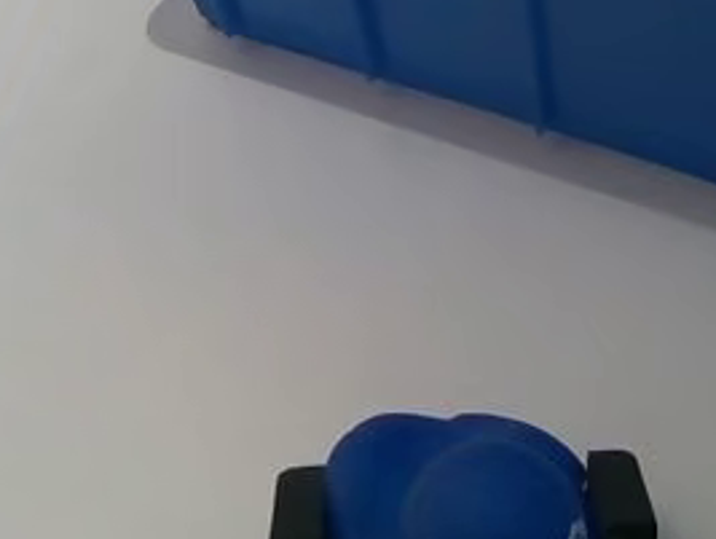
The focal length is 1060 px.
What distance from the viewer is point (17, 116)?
278 mm

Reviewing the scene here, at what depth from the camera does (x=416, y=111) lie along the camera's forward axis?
0.251m

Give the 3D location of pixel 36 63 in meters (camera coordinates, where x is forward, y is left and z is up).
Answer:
(0.291, 0.089, 0.057)

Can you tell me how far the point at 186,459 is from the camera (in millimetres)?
206

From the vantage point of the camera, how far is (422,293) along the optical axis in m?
0.219

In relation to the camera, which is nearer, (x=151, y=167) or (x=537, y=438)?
(x=537, y=438)

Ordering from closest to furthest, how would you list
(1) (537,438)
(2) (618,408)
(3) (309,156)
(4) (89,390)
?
(1) (537,438) < (2) (618,408) < (4) (89,390) < (3) (309,156)

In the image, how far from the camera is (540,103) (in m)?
0.227

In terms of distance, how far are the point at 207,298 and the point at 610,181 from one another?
3.53 inches

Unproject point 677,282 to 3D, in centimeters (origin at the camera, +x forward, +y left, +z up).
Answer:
(20.8, -6.3, -0.3)

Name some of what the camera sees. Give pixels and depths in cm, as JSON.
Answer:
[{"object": "box", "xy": [693, 33], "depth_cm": 18.7}]

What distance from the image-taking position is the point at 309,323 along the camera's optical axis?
0.220 m

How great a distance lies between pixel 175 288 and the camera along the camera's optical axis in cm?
23.2

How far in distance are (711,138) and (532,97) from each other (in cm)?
4.0

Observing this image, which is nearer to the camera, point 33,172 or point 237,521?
point 237,521

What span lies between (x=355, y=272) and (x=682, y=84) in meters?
0.077

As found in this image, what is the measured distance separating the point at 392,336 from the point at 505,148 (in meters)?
0.054

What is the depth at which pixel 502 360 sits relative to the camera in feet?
0.675
